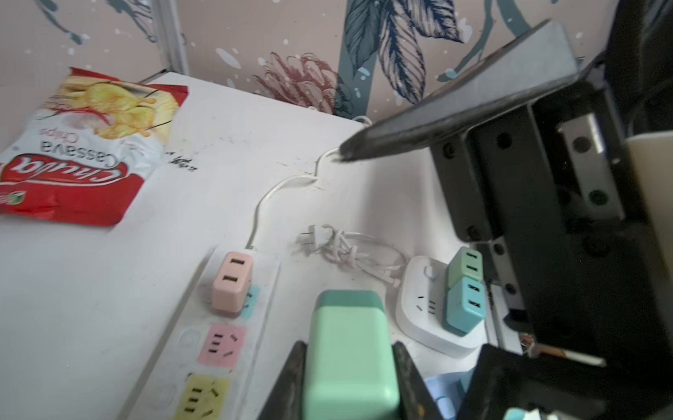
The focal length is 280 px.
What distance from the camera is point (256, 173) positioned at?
47.7cm

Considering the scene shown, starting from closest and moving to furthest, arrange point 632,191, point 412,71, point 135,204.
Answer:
point 632,191, point 135,204, point 412,71

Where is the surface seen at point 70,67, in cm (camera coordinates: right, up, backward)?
(-44.6, 22.5, -47.3)

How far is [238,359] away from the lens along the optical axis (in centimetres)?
26.1

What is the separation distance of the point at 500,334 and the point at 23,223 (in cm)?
60.0

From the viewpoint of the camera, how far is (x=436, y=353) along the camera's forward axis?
1.044 feet

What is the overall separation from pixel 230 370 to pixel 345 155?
0.809 ft

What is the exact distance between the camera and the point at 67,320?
29.1cm

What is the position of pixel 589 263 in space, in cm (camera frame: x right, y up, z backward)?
(9.4, -1.8, -9.9)

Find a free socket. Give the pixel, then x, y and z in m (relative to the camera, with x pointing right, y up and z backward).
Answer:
(201, 400), at (-0.109, -0.144, -0.238)

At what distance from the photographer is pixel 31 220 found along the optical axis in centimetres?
35.8

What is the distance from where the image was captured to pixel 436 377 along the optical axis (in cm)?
27.2

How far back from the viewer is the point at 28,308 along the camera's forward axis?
29.4 cm

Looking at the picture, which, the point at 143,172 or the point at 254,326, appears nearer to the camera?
the point at 254,326

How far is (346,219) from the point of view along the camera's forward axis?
1.436 ft

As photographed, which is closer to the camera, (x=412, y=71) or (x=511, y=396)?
(x=511, y=396)

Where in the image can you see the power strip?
[176, 364]

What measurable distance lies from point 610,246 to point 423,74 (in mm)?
602

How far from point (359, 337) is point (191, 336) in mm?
243
